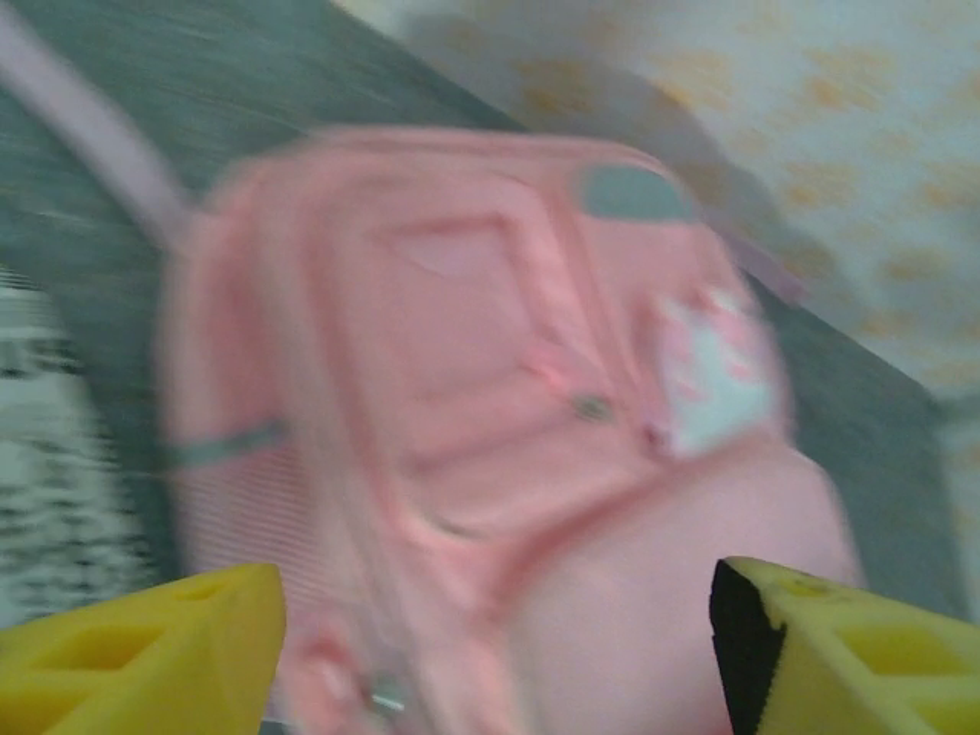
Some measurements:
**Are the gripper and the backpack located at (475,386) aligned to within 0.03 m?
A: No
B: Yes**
A: No

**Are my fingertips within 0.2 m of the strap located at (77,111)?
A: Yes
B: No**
B: No

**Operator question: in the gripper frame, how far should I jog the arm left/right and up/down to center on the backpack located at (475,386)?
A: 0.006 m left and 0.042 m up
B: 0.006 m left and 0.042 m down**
B: 0.006 m left and 0.042 m down

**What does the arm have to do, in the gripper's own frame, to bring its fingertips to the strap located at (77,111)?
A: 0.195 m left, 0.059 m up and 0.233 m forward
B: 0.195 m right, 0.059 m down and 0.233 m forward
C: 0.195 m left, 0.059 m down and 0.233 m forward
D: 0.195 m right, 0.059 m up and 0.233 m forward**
A: 0.195 m left, 0.059 m up and 0.233 m forward

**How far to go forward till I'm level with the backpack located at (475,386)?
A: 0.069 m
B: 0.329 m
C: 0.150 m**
C: 0.150 m

